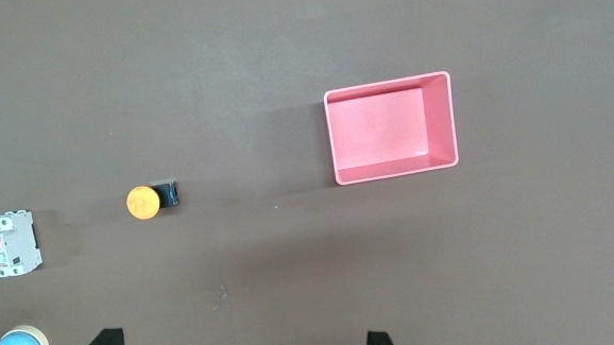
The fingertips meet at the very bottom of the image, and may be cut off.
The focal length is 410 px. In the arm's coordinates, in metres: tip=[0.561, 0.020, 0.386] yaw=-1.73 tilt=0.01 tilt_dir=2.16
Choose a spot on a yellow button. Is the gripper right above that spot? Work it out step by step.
Yellow button: at (142, 199)
Spot straight below the gripper: (268, 201)
Error right in the image: about -0.141 m
Error up in the image: about 0.017 m
Image right, in the arm's axes = (cos(yaw), sin(yaw)) = (cos(-1.73), sin(-1.73)) = (-0.159, -0.987)
Image up, in the arm's axes = (-sin(yaw), cos(yaw)) = (0.987, -0.159)
Move = error right * image right + error up * image up = -0.141 * (-0.159, -0.987) + 0.017 * (0.987, -0.159) = (0.039, 0.136) m
Goal = tip + move = (0.561, 0.020) + (0.039, 0.136) = (0.600, 0.156) m
Distance to move = sqrt(0.039^2 + 0.136^2) = 0.141 m
Lined up (within 0.02 m)? 0.141 >= 0.02, so no
